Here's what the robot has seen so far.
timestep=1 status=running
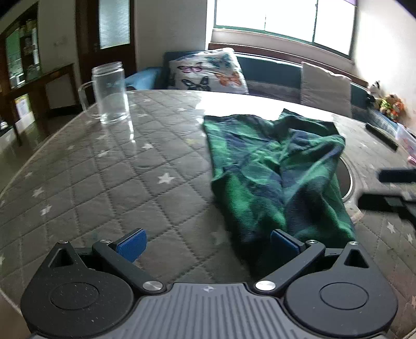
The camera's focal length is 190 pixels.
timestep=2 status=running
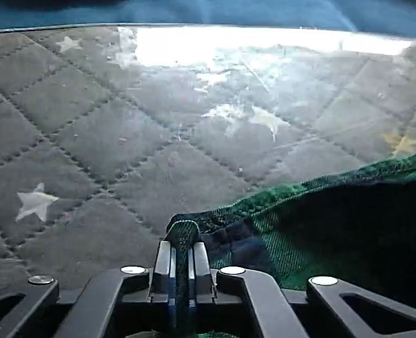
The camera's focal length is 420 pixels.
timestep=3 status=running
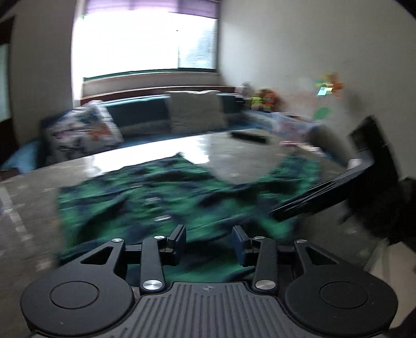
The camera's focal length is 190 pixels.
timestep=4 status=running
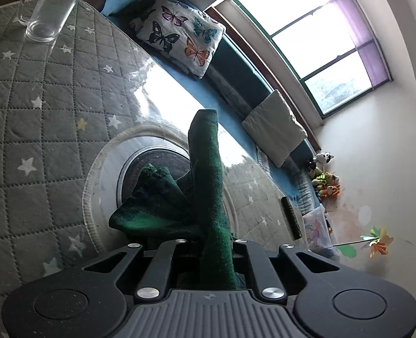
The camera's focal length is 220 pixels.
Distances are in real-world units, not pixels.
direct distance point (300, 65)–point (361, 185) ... 161 centimeters
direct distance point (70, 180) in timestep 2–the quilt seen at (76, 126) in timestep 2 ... 4 centimeters
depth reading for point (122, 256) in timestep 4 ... 9 centimeters
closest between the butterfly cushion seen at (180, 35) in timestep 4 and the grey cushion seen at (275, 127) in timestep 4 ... the butterfly cushion
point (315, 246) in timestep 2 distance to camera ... 18 centimeters
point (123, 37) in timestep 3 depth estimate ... 184 centimeters
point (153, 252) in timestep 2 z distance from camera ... 18 centimeters
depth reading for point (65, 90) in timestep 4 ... 26 centimeters
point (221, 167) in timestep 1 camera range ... 28 centimeters
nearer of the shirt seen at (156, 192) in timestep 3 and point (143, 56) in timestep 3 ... the shirt seen at (156, 192) in timestep 3
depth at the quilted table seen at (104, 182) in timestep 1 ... 27 centimeters
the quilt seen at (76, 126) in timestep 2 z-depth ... 23 centimeters
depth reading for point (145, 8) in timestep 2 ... 107 centimeters
